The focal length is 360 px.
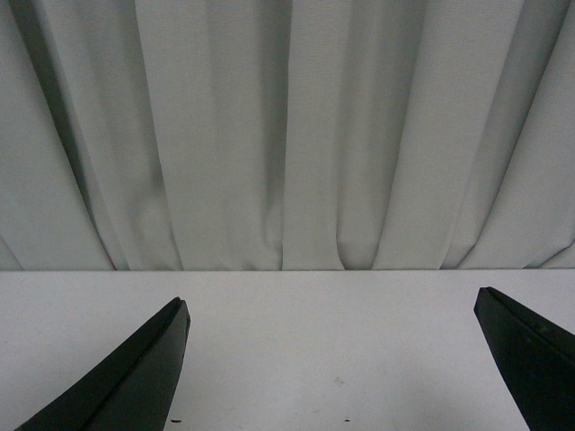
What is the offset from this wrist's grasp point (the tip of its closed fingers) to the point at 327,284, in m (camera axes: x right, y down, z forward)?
(0.047, 0.067, 0.396)

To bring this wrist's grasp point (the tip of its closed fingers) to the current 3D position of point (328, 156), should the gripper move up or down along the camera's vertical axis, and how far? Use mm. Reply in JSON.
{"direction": "up", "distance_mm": 91}

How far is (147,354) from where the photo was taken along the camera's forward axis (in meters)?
0.079

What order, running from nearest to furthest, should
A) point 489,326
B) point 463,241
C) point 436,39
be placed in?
point 489,326, point 436,39, point 463,241

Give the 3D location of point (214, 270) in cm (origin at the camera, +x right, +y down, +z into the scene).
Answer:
(-10.5, 7.3, 51.4)

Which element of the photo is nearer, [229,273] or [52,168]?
[52,168]

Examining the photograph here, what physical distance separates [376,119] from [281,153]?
0.358ft

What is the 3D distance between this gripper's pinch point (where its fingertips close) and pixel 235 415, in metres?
0.291

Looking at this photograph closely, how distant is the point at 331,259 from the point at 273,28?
294 mm

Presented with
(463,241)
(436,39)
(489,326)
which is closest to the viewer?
(489,326)

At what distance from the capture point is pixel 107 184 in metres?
0.410

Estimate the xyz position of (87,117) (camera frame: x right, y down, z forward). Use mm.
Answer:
(-206, -106, 365)

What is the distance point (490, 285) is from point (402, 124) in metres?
0.274

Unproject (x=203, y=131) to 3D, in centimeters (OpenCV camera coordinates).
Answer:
(-8.8, -9.2, 37.3)

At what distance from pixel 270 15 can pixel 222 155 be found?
14.9cm

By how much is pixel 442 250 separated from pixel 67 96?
1.554ft

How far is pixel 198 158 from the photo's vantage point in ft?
1.287

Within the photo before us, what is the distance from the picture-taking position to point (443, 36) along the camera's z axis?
0.314m

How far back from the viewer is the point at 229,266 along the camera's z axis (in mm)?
505

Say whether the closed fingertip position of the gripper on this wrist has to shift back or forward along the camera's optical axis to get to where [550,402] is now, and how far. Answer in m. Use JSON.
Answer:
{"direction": "back", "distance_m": 0.027}

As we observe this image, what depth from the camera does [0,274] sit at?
51.5 centimetres

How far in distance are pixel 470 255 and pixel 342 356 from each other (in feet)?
0.792

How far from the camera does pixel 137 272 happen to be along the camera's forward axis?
517mm

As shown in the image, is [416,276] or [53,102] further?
[416,276]

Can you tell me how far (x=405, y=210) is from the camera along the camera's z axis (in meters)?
0.433

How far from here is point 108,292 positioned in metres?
0.485
